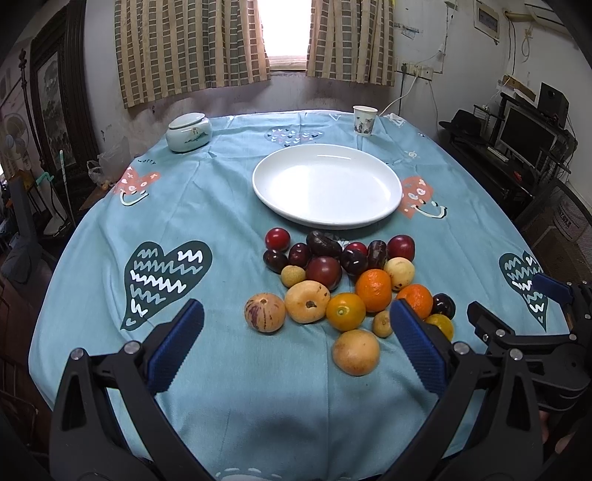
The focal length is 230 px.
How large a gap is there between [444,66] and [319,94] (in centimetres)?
84.7

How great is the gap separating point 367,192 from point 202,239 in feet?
0.93

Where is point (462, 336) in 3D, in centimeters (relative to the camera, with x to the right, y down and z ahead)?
(19.6, 12.0, 19.4)

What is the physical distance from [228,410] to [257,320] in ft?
0.31

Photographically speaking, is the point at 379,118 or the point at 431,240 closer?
the point at 431,240

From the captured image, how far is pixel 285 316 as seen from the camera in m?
0.21

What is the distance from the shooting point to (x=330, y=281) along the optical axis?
0.24 meters

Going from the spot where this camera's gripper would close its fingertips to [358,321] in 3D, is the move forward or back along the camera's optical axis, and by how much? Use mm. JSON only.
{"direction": "forward", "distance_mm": 65}

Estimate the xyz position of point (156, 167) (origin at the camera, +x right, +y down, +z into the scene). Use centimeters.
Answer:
(-35.3, -17.1, 48.1)

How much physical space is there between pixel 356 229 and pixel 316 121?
0.50 m

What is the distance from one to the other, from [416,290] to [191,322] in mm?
214

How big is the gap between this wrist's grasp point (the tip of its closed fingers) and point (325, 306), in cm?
9.6

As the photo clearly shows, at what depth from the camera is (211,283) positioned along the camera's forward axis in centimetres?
25.9

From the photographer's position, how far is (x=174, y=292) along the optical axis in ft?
0.81

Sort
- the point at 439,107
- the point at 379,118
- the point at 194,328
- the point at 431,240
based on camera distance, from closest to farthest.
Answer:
1. the point at 194,328
2. the point at 431,240
3. the point at 379,118
4. the point at 439,107

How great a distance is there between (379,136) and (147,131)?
1.35m

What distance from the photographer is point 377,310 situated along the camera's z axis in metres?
0.22

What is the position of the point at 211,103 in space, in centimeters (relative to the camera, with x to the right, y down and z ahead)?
(-48.0, -74.8, 106.8)

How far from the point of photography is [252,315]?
0.20m

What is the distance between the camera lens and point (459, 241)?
0.30 meters

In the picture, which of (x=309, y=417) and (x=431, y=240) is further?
(x=431, y=240)

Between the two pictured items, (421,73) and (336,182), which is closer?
(336,182)

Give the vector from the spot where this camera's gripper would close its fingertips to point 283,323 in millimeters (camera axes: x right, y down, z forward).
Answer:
(-12, 58, 95)

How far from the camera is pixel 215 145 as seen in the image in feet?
1.80

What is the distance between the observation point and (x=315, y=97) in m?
1.09

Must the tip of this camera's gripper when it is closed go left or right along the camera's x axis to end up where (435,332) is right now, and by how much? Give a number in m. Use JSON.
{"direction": "right", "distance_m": 0.057}

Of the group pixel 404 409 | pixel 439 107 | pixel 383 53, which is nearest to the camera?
pixel 404 409
